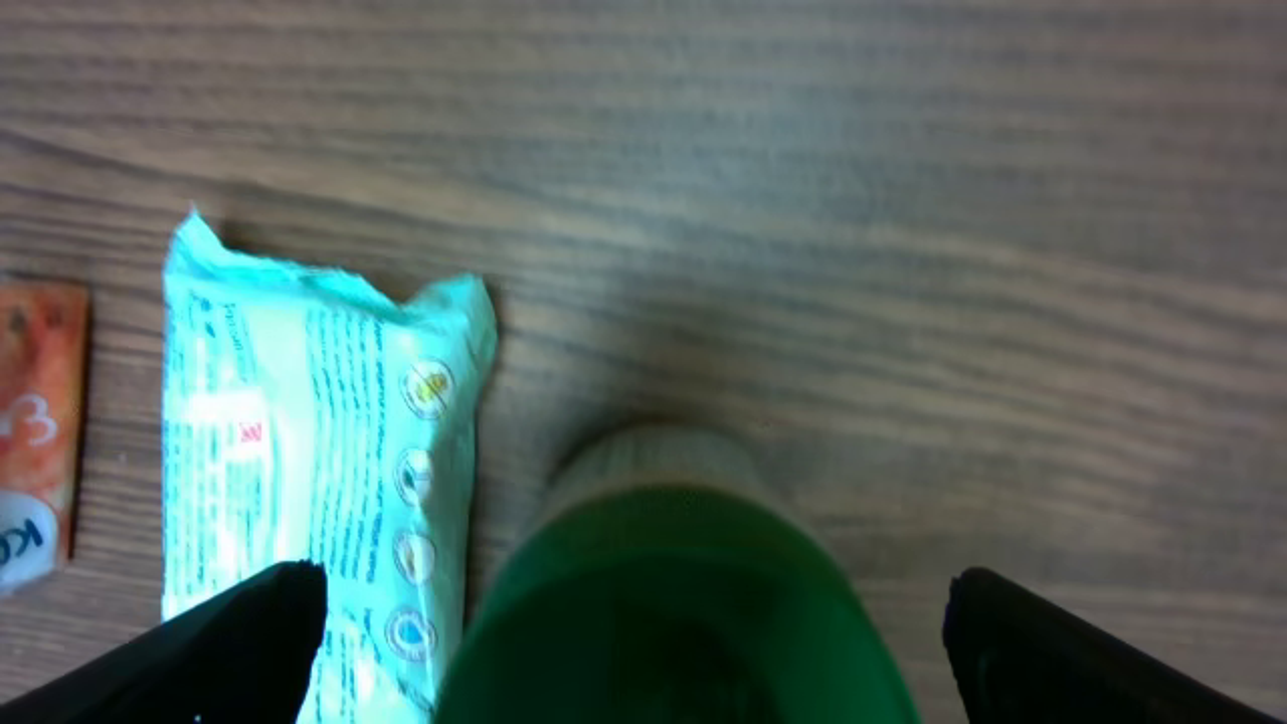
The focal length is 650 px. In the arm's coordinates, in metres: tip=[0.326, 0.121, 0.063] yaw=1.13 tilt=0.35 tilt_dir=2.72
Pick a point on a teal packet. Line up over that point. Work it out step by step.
Teal packet: pixel (324, 379)
Where the gripper would land: (636, 599)
Gap right in the picture ~ -0.068 m
Gap up in the picture ~ 0.027 m
Picture right, in the arm's axes = (cos(yaw), sin(yaw)) = (cos(1.13), sin(1.13)) = (0.427, 0.904)
Picture up, in the arm's axes = (-sin(yaw), cos(yaw)) = (-0.904, 0.427)
Move = gap right * picture right + gap up * picture up = -0.068 * (0.427, 0.904) + 0.027 * (-0.904, 0.427) = (-0.053, -0.050) m
Goal = tip + move = (0.326, 0.121) + (-0.053, -0.050) = (0.273, 0.071) m
Distance to move = sqrt((-0.053)**2 + (-0.050)**2) = 0.073 m
Lined up before the move (within 0.02 m)? 0.073 >= 0.02, so no
